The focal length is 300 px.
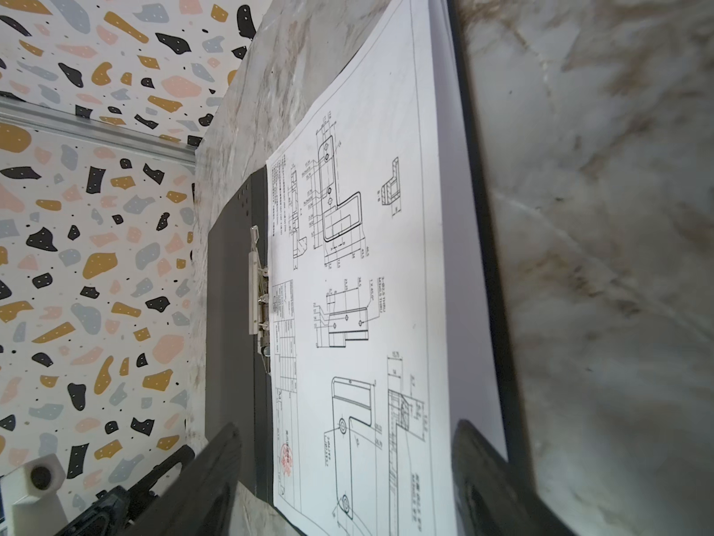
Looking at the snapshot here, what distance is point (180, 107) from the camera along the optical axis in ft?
1.829

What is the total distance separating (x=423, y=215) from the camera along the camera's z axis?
14.9cm

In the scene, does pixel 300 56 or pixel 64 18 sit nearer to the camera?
pixel 300 56

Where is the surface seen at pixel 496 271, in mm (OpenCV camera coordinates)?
(55, 1, 121)

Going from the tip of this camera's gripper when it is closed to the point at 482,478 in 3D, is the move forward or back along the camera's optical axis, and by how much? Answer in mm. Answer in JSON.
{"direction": "back", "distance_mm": 19}

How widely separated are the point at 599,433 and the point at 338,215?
0.162 metres

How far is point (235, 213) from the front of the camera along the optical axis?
0.375 meters

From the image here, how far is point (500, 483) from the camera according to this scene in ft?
0.228

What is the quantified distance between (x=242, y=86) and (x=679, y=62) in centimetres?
44.3

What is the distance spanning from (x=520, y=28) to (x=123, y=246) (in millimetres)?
744

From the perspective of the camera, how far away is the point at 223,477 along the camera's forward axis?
7.9cm

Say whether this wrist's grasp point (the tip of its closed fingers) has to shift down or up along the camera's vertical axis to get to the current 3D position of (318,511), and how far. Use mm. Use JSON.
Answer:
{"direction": "down", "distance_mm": 106}

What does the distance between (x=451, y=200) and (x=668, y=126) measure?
0.223ft

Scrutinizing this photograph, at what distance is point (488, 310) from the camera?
0.123 m

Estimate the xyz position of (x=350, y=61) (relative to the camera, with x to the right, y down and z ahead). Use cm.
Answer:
(-0.5, -13.4, 20.7)

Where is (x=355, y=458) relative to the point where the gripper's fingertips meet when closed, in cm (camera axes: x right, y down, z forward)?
(0.3, 5.6, 8.4)

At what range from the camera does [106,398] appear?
0.573 m

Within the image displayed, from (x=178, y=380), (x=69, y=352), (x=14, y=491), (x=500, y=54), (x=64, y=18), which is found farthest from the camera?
(x=178, y=380)

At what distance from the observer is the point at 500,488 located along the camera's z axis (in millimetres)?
69

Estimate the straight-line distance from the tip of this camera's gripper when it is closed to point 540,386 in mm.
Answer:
70

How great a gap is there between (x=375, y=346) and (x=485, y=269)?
75 mm

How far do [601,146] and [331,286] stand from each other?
15.5cm

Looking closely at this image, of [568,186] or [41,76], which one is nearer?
[568,186]

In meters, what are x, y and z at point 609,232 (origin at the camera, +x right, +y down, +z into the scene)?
(0.078, -0.010, 0.095)

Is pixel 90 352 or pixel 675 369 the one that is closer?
pixel 675 369

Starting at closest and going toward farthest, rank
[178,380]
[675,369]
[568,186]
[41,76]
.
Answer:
[675,369]
[568,186]
[41,76]
[178,380]

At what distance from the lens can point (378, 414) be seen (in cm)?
16.5
